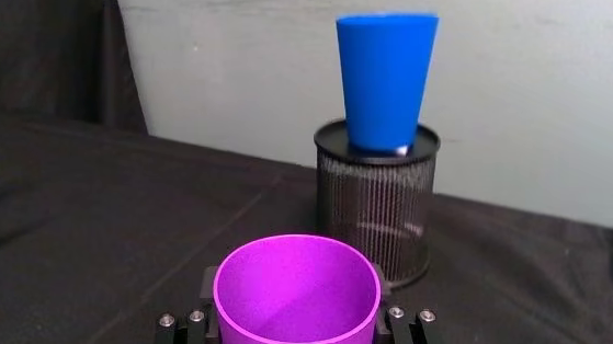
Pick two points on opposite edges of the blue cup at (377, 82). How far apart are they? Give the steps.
True size ≈ 5.0 cm
Opposite edges: (342, 82), (424, 82)
Size in pixels = 424 − 342 = 82 px
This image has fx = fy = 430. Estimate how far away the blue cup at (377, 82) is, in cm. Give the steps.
Depth = focal length × true size / size in pixels = 430 × 5.0 / 82 = 26.2 cm
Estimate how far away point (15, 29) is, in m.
0.759
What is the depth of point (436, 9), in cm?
60.9
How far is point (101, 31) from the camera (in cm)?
89.9
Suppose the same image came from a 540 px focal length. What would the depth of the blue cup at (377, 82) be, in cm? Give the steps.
Depth = focal length × true size / size in pixels = 540 × 5.0 / 82 = 32.9 cm
